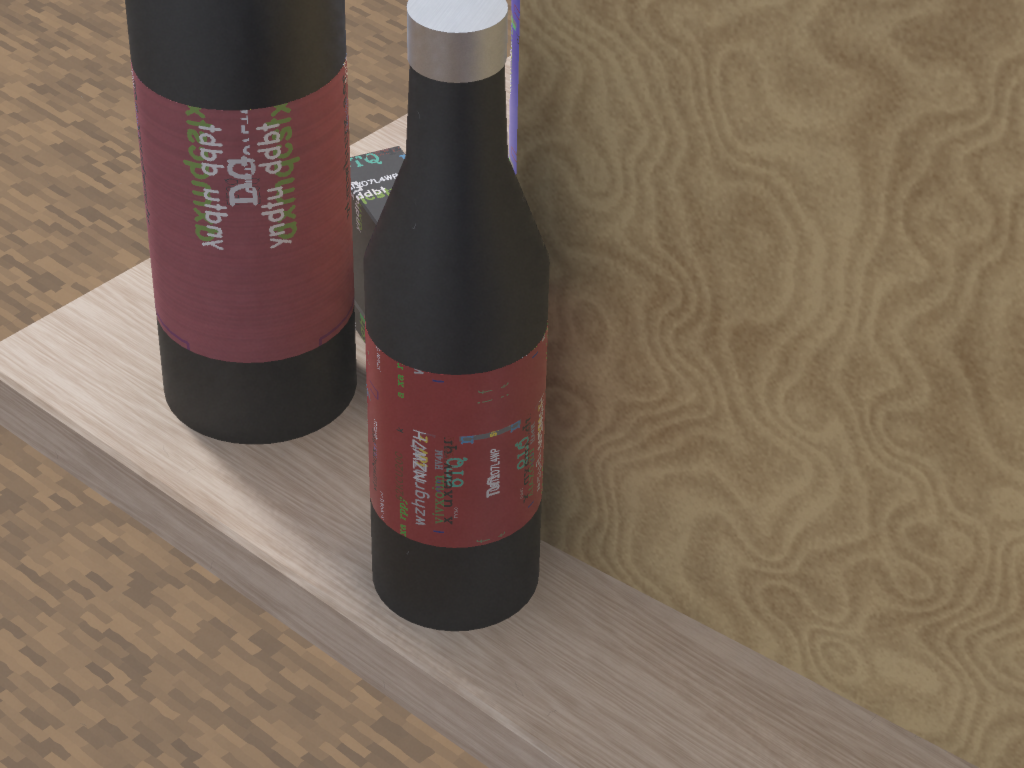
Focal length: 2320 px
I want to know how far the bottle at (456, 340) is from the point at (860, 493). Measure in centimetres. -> The real-world distance between the bottle at (456, 340) and the point at (860, 493) is approximately 13.7 cm.
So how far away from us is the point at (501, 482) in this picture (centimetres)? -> The camera sees the point at (501, 482) at a depth of 77.2 cm.
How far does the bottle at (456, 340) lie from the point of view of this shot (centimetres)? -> The camera's distance to the bottle at (456, 340) comes out to 72.8 cm.
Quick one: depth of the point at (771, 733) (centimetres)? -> The distance from the camera to the point at (771, 733) is 77.5 cm.
